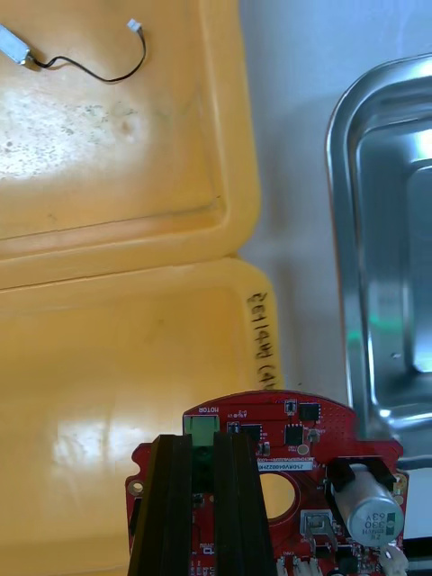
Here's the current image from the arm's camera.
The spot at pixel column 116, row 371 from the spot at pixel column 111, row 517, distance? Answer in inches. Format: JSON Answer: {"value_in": 5.6}
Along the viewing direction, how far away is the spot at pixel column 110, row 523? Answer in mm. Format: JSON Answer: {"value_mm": 300}
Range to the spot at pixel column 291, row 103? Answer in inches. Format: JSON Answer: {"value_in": 8.3}
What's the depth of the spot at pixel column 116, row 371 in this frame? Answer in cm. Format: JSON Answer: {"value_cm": 26.1}
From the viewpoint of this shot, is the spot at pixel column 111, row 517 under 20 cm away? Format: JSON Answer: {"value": false}
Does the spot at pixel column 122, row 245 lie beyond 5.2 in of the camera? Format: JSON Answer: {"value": true}
